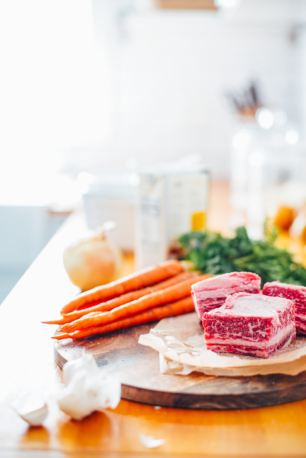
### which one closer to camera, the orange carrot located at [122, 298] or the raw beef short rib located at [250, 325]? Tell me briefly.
The raw beef short rib is closer to the camera.

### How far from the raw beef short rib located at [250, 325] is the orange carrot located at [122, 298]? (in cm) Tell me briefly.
Roughly 15.0 cm in a straight line.

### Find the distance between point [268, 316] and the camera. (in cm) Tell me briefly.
Roughly 51.3 cm.

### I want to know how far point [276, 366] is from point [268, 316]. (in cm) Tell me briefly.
It comes to 4.1 cm.

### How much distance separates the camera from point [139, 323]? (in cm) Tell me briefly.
60.2 cm.

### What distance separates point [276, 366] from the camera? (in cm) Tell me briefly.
51.4 cm or so.

